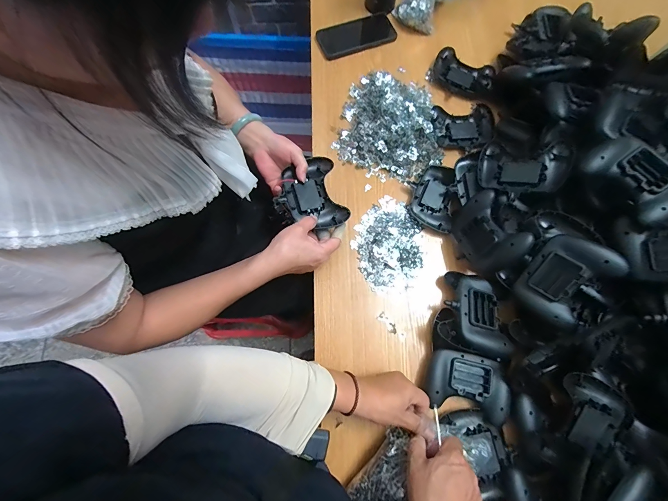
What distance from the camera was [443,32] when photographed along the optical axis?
26.27 inches

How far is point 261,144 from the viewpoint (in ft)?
1.651

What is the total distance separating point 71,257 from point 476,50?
2.604 ft

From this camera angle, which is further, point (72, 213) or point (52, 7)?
point (72, 213)

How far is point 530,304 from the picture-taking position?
0.427 meters

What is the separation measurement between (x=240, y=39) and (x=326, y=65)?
79.0cm

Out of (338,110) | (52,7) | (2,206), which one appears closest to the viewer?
(52,7)

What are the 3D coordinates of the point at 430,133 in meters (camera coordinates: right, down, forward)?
(0.187, -0.227, 0.578)

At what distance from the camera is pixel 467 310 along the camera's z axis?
0.454 meters

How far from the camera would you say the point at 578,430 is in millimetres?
397

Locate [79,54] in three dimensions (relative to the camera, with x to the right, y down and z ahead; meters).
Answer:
(-0.132, -0.102, 0.155)

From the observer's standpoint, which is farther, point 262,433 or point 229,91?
point 229,91

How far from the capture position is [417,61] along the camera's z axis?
2.157 feet

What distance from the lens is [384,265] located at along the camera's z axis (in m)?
0.512

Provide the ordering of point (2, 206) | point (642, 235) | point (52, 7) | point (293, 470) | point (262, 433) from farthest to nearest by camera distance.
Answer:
point (642, 235) > point (262, 433) > point (293, 470) > point (2, 206) > point (52, 7)

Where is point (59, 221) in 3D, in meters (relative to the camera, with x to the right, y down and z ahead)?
(-0.219, -0.023, 0.238)

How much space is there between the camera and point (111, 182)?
269 mm

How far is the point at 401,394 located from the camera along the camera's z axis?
393mm

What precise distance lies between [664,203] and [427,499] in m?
0.448

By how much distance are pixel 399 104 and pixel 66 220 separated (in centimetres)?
53.5

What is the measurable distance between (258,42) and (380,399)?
1.369 m

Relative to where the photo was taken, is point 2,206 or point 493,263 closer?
point 2,206

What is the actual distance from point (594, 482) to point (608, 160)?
402mm
